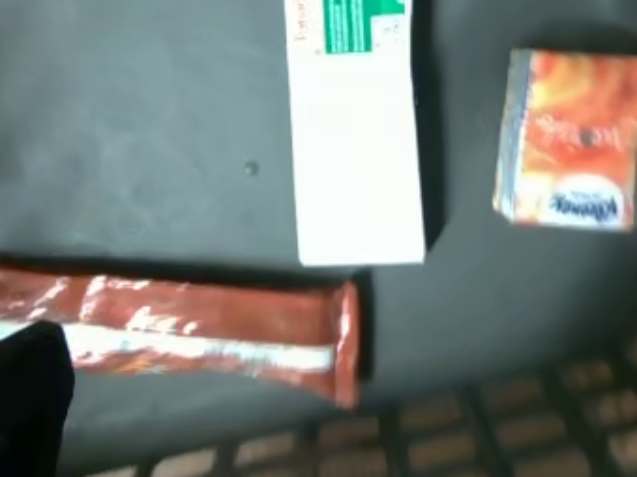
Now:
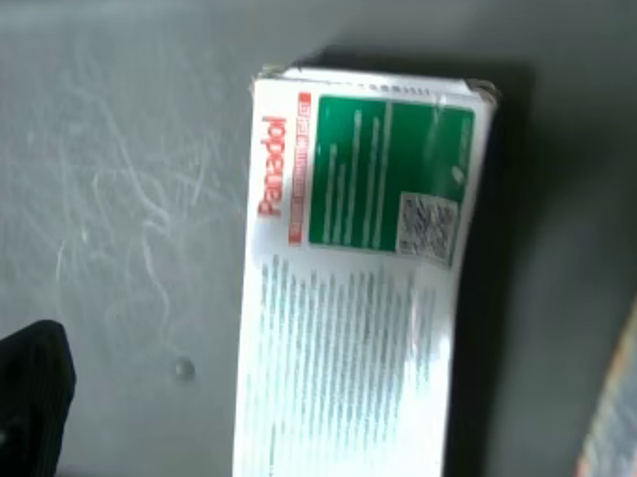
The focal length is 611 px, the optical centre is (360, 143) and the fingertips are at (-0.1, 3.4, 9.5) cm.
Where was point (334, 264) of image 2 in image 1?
[341, 63]
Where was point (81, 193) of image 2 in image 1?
[173, 66]
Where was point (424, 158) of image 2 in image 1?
out of view
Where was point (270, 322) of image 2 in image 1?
[310, 102]
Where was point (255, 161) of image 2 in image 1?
[289, 12]
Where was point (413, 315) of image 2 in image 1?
[389, 83]
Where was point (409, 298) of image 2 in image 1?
[385, 74]
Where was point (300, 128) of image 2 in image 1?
out of view
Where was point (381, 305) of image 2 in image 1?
[370, 82]
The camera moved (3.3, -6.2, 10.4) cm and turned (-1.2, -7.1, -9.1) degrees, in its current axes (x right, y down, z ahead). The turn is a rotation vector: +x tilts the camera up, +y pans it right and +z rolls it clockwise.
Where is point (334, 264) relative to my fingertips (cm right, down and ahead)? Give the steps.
In image 1: (341, 63)
Lens distortion: small
With the camera's turn undone = (341, 63) rotated by (1.2, 7.1, 9.1) degrees = (431, 54)
Disparity in y = 54 - 264 = -210 px
Pixels from centre = 54 - 143 = -89 px
Depth = (focal length * move down - pixels from centre * move ahead) / disparity = (611 * (-6.2) - (-89) * 10.4) / (-210) = (-3788.2 - (-925.6)) / (-210) = -2862.6 / (-210) = 13.6 cm
Right of the camera = (x - centre x) * depth / focal length = (334 - 360) * 13.6 / 611 = -0.6 cm
Down from the camera = (y - centre y) * depth / focal length = (264 - 143) * 13.6 / 611 = 2.7 cm
Offset = (right, down, depth) - fingertips = (-0.6, 2.7, 13.6) - (-0.1, 3.4, 9.5) = (-0.5, -0.7, 4.1) cm
Would closing now pinch that exact spot? no
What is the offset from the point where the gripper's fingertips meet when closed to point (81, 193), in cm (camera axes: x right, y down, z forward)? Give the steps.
In image 1: (173, 66)
Lens distortion: small
With the camera's turn undone = (173, 66) rotated by (1.2, 7.1, 9.1) degrees = (267, 33)
Disparity in x = 267 - 81 = 186 px
Pixels from centre = 267 - 360 = -93 px
Depth = (focal length * move right - pixels from centre * move ahead) / disparity = (611 * 3.3 - (-93) * 10.4) / 186 = (2016.3 - (-967.2)) / 186 = 2983.5 / 186 = 16.0 cm
Right of the camera = (x - centre x) * depth / focal length = (81 - 360) * 16.0 / 611 = -7.3 cm
Down from the camera = (y - centre y) * depth / focal length = (193 - 143) * 16.0 / 611 = 1.3 cm
Offset = (right, down, depth) - fingertips = (-7.3, 1.3, 16.0) - (-0.1, 3.4, 9.5) = (-7.2, -2.1, 6.5) cm
Would closing now pinch that exact spot? no
